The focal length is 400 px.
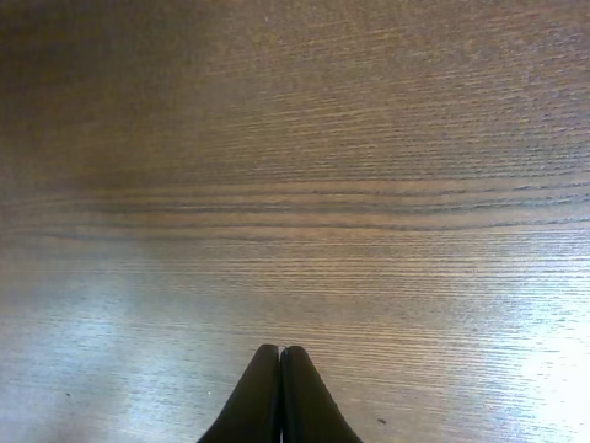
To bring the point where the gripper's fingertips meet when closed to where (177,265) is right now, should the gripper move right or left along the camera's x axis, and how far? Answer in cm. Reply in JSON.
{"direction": "left", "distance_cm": 7.9}

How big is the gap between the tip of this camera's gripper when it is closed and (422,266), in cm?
15.9

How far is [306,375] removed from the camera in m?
0.075

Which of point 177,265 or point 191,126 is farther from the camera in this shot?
point 177,265

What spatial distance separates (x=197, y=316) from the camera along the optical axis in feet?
0.933

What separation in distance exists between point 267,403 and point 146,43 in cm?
24.4

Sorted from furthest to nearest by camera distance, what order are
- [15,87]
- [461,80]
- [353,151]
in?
[15,87]
[353,151]
[461,80]

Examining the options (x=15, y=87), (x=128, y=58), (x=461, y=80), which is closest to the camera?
(x=461, y=80)

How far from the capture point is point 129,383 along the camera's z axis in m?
0.319

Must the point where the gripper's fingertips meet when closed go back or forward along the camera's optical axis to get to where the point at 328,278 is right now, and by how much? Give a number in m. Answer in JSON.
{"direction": "forward", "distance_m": 0.156}

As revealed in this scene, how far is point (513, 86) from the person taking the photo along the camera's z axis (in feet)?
0.656

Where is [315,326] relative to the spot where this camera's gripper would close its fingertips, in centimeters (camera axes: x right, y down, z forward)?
(1.7, 3.4, 16.6)

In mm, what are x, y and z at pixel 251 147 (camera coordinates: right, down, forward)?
(-27, -45, 243)

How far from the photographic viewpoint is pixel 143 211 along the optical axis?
0.900ft

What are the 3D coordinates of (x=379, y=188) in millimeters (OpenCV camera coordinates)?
(48, -19, 229)

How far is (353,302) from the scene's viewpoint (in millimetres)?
250

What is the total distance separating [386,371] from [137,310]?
18.5cm

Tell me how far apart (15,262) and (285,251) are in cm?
23.6

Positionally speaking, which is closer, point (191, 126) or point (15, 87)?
point (191, 126)

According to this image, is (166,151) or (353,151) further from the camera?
(166,151)

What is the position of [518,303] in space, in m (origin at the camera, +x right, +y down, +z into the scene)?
(0.124, 0.045, 0.225)

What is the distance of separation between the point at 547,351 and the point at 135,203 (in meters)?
0.271

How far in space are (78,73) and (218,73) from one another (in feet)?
0.340

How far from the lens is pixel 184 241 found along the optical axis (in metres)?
0.271

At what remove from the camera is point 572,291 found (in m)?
0.216

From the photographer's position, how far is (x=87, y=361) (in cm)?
32.5

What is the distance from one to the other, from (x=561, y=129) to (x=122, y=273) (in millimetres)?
289
